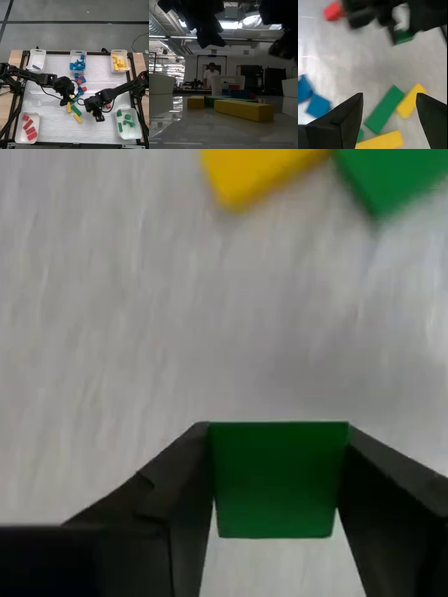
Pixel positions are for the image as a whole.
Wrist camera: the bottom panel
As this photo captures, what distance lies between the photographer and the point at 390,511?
0.071m

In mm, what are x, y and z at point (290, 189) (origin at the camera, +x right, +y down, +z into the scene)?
(26, -71, 157)

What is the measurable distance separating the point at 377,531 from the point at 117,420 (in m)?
0.142

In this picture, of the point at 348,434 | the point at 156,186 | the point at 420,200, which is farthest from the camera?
the point at 156,186

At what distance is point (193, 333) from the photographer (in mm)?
176

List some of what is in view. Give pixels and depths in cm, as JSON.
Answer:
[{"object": "green block", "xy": [275, 479], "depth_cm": 9.4}]

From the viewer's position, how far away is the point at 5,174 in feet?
0.663

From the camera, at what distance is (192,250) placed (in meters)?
0.173

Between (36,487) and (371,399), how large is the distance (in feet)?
0.570

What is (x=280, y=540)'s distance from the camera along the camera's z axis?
17.2 cm

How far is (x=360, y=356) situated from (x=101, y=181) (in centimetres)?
13.8

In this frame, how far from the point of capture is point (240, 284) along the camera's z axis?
16.7cm

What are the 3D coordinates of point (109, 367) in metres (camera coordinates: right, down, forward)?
(-0.054, -0.003, 0.192)

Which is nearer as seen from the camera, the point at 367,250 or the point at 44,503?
the point at 367,250

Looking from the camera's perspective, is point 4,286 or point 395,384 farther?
point 4,286

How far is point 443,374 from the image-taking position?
0.145 m

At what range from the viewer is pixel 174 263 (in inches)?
6.94

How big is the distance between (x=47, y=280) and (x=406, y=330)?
16.4 cm
